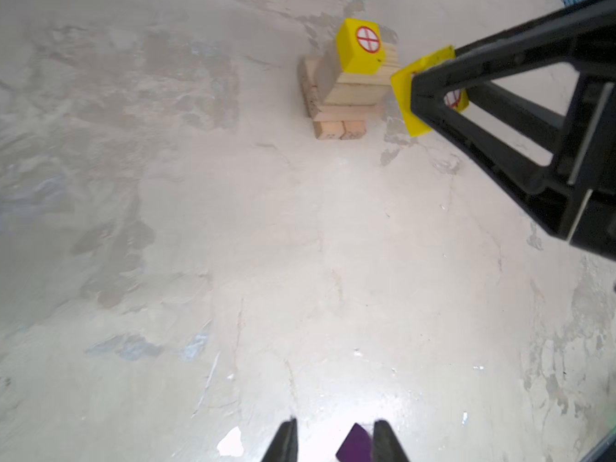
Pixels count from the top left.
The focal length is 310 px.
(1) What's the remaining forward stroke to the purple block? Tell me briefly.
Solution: I'd say 8.6 centimetres.
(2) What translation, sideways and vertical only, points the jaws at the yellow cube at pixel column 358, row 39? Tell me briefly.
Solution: The move is 2.0 centimetres right and 10.4 centimetres up.
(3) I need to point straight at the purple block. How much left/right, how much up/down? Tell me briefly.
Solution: Slide 1.7 centimetres right and 17.3 centimetres down.
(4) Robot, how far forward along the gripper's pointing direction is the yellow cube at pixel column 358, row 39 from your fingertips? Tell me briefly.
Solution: 19.9 centimetres more.
